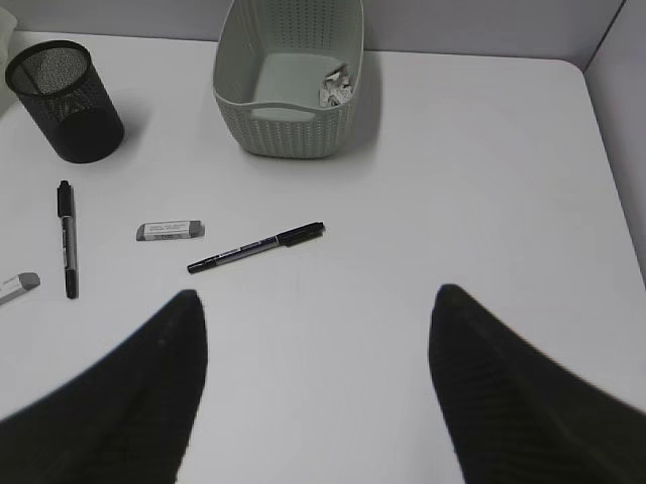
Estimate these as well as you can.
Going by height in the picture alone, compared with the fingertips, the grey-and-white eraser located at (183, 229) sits higher.
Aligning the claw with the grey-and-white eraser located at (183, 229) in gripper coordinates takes 0.129 m to the left and 0.134 m down.
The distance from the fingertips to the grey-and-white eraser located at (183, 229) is 0.395 m.
